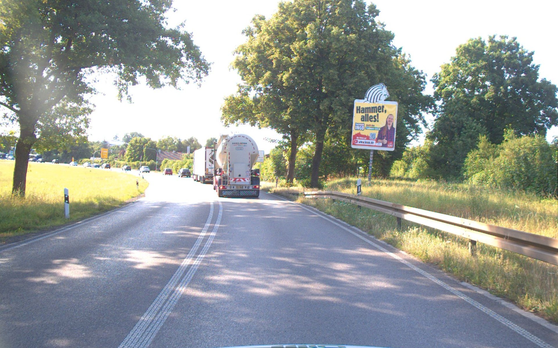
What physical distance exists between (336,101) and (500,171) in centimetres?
1499

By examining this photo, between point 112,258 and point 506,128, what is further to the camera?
point 506,128

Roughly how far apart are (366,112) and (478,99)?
27720mm

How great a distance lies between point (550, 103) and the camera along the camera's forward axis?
1951 inches

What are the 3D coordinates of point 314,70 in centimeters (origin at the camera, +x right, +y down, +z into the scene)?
(194, -600, 2934)

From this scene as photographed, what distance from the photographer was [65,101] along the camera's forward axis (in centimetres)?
2593

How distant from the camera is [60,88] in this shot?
2404 centimetres

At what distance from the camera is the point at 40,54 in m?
17.9

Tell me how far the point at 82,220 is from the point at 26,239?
14.1 feet

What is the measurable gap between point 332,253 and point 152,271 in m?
3.50

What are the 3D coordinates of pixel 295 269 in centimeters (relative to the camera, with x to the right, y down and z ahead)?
(19, 150, 747)

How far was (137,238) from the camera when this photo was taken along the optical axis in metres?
10.9

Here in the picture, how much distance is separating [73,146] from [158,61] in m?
6.15

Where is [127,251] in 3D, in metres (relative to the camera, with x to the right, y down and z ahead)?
(-3.05, 1.51, 9.19)

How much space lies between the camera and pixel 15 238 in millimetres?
11264

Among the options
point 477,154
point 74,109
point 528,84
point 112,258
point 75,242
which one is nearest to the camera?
point 112,258

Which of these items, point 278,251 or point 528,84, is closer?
point 278,251

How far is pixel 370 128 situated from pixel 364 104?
4.54ft

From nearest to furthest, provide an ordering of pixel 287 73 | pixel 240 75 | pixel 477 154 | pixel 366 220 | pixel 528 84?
pixel 366 220
pixel 287 73
pixel 240 75
pixel 477 154
pixel 528 84

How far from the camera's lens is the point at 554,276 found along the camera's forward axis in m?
5.86

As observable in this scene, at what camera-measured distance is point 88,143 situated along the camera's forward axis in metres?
27.1

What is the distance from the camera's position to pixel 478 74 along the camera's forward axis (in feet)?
170

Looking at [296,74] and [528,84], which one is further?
[528,84]
